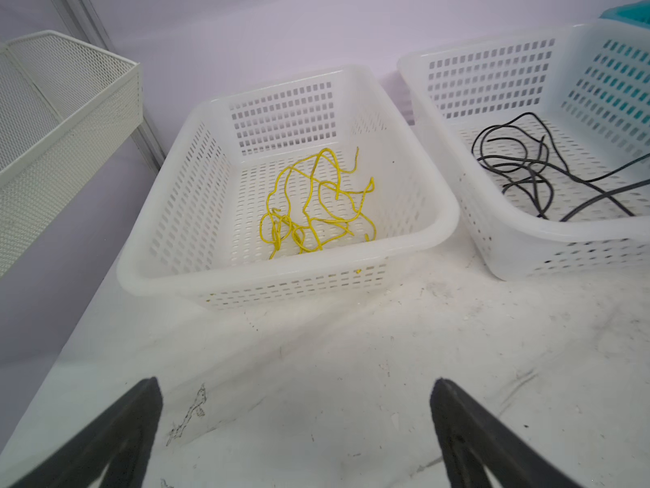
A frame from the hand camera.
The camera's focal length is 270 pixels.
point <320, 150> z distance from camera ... 18.1 inches
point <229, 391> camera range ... 9.3 inches
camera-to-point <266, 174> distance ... 17.2 inches
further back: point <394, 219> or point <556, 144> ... point <556, 144>
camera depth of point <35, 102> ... 11.0 inches
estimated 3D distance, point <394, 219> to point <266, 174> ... 9.5 inches
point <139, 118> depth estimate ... 12.0 inches
